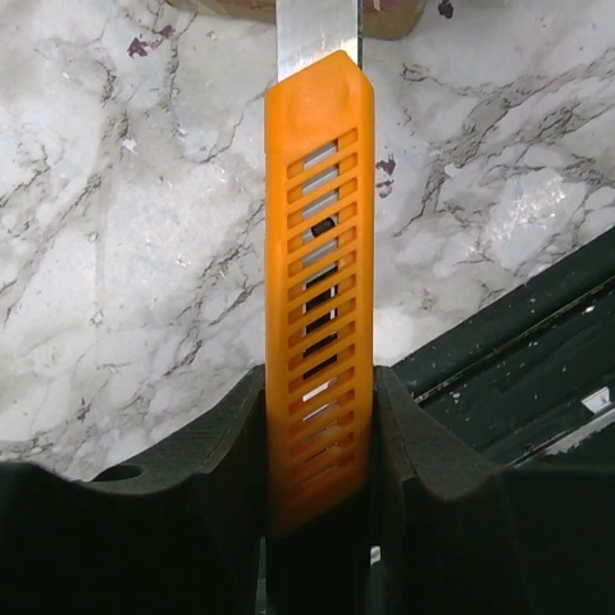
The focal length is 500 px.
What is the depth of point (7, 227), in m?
0.266
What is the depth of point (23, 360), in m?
0.284
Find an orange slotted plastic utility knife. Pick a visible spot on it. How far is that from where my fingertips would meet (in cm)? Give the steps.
Where the fingertips would meet: at (323, 377), depth ≈ 14.9 cm
Orange slotted plastic utility knife: at (320, 103), depth ≈ 10.4 cm
Ahead = object depth − fingertip depth = 10.4 − 14.9 = -4.5 cm
Right of the fingertips ≈ 0.1 cm
Down from the fingertips ≈ -6.2 cm
Total distance = √(ahead² + right² + down²) = √((-4.5)² + 0.1² + (-6.2)²) = 7.7 cm
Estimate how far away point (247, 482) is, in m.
0.088
